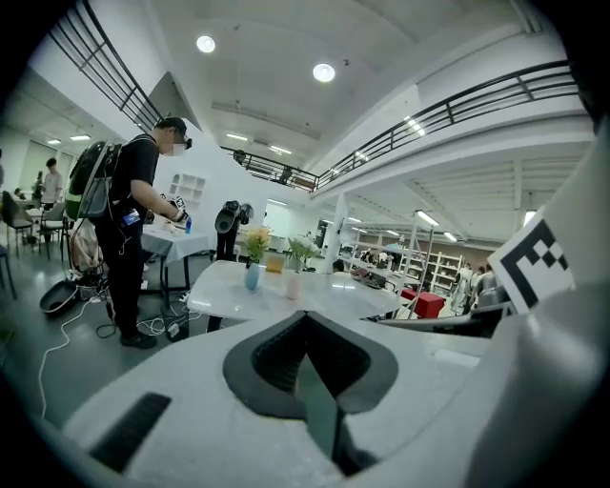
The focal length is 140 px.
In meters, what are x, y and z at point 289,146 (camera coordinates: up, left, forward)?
(3.909, 0.700, 5.354)

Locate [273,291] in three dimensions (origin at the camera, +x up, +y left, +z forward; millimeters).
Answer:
(-252, 163, 680)

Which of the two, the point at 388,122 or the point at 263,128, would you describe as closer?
the point at 388,122

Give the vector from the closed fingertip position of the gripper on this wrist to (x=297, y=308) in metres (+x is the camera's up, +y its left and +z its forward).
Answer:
(-0.234, 0.043, 0.462)

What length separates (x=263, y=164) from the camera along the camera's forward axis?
506.7 centimetres

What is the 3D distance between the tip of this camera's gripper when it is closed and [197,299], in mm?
529

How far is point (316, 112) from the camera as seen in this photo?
3940 millimetres

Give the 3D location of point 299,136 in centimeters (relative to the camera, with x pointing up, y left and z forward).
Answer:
(422.5, 26.1, 514.1)

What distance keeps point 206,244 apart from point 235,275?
1270 mm

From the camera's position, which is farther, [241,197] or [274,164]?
[274,164]

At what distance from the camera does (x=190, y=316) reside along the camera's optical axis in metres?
1.175

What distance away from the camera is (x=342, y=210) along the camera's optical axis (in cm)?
363.1

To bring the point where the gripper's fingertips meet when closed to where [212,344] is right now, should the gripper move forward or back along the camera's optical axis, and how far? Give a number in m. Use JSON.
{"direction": "back", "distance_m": 0.055}

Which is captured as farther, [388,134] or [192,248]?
[388,134]

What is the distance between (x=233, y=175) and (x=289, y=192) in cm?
234.5

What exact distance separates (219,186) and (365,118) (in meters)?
4.481

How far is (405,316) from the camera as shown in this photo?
2005 mm

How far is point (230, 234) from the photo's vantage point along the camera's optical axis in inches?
93.38

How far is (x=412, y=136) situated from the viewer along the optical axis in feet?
7.331

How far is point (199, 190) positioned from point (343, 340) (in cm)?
421.9

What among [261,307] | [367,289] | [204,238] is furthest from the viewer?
[204,238]

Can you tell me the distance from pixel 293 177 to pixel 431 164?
4.886m

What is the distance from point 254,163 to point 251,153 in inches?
21.35

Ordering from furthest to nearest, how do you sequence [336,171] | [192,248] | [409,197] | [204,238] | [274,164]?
[274,164]
[336,171]
[409,197]
[204,238]
[192,248]

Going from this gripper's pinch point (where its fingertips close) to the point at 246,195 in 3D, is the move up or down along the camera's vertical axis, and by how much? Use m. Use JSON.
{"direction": "up", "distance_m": 1.262}

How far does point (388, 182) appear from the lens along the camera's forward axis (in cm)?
249.2

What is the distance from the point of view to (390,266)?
257.9 cm
